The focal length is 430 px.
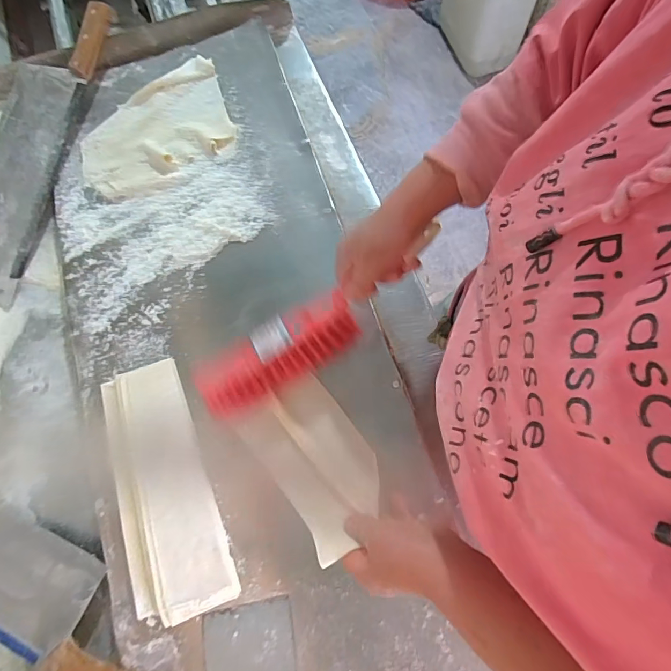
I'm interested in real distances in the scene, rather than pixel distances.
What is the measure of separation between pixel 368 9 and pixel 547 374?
2.335 meters

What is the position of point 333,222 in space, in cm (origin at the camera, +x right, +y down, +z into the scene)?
(0.2, -15.3, 56.4)

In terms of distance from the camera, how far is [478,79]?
1831mm

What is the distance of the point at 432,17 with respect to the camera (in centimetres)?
188.4

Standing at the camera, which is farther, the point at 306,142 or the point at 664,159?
the point at 306,142

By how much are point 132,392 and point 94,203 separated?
0.272m

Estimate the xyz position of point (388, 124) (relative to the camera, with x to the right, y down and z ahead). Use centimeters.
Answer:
(22.8, -87.5, 168.4)

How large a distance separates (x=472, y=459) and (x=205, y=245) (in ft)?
1.389

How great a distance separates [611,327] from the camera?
17.1cm

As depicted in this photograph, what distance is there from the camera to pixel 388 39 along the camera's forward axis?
6.069 ft

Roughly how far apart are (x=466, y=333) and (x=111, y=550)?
0.426m

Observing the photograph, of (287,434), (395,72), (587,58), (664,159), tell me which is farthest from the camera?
(395,72)

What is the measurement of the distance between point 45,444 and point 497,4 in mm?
1850

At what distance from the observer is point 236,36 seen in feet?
2.175

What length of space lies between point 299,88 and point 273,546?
0.638 metres

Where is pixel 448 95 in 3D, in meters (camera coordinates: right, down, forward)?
(0.499, -1.048, 1.737)

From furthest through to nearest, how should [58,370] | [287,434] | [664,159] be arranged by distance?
[58,370] > [287,434] > [664,159]

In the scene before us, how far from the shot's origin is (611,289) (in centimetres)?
17.8

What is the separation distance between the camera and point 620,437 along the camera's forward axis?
0.538 ft

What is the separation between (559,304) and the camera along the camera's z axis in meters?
0.200

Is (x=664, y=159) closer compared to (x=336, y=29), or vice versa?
(x=664, y=159)

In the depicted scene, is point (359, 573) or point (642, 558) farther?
point (359, 573)

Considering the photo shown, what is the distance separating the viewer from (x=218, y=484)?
1.636ft
